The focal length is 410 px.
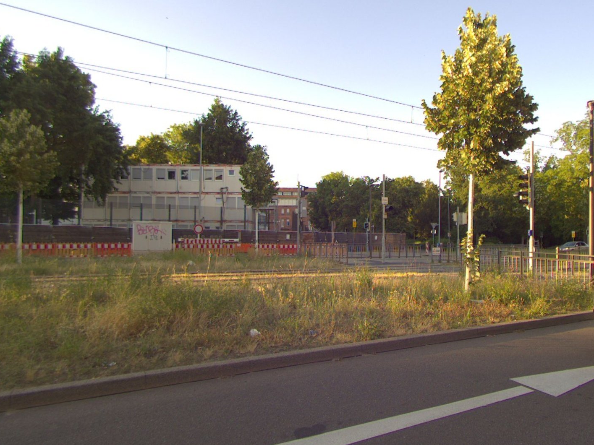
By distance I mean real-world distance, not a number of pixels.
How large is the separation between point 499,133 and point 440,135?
1.26 metres

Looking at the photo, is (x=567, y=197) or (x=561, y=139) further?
(x=561, y=139)

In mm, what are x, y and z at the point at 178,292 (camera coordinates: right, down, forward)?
(-1770, 1020, 6344)

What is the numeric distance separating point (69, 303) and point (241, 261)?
1033cm

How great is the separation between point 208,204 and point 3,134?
26.6 meters

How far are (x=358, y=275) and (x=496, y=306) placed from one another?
335cm

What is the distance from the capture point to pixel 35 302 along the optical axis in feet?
24.8

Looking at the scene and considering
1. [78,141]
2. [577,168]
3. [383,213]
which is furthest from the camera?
[577,168]

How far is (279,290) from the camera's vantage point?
8.34 metres

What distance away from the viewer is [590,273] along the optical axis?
511 cm

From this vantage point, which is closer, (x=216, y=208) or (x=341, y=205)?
(x=216, y=208)

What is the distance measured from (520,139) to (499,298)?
10.7 feet

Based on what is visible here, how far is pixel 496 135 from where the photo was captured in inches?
353

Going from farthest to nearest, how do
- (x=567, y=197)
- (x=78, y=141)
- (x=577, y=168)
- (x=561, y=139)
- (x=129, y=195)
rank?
(x=561, y=139) → (x=567, y=197) → (x=577, y=168) → (x=129, y=195) → (x=78, y=141)

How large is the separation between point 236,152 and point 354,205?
2395 cm

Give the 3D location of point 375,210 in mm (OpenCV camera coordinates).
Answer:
(9894, -1388, 51004)

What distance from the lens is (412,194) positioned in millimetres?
51432

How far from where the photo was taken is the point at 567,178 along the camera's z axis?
5919 cm

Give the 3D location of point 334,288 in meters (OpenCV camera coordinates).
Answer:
(0.78, 1.31, 8.44)

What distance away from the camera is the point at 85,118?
34.6 meters

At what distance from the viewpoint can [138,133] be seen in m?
66.8

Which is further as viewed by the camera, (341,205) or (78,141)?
(341,205)

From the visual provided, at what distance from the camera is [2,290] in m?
7.60
